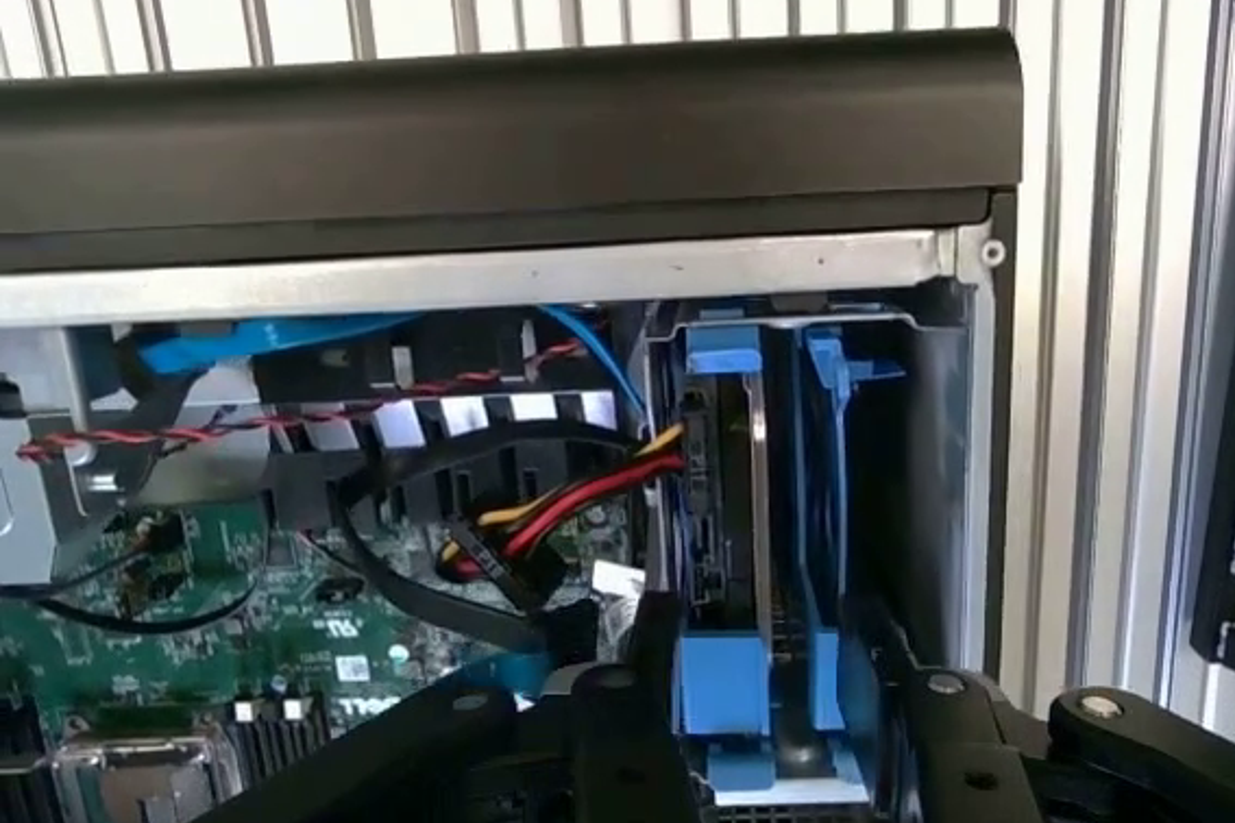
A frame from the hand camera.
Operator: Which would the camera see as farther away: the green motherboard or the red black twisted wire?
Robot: The green motherboard
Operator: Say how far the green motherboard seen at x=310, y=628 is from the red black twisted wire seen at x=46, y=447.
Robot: Roughly 192 millimetres
